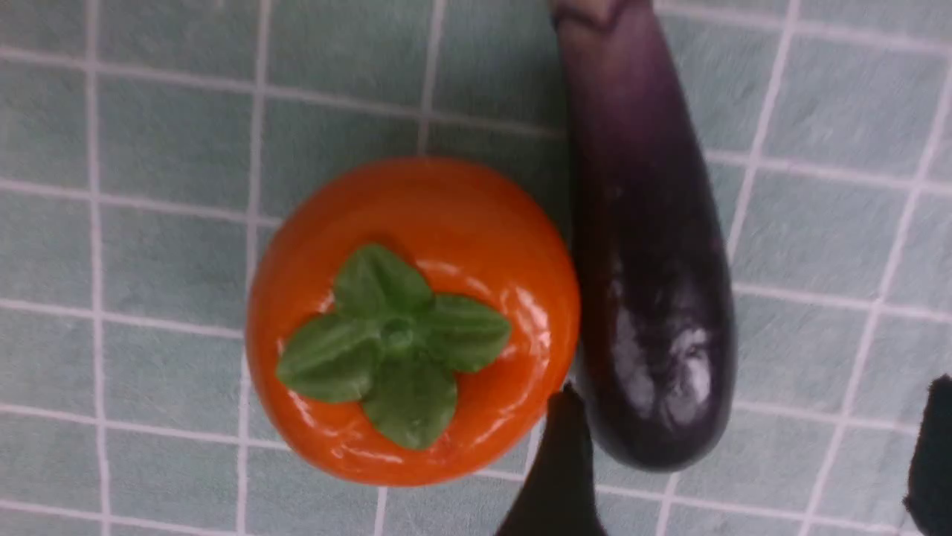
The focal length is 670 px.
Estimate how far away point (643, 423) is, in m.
0.17
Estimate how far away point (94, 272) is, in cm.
20.6
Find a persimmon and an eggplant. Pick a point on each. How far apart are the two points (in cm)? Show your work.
Persimmon: at (428, 217), depth ≈ 14.6 cm
Eggplant: at (659, 332), depth ≈ 16.1 cm
Gap in the image plane ≈ 6.0 cm
Depth gap = 16.1 − 14.6 = 1.5 cm
Total distance = √(gap in the image plane² + depth gap²) = √(6.0² + 1.5²) = 6.2 cm
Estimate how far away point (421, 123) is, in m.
0.19
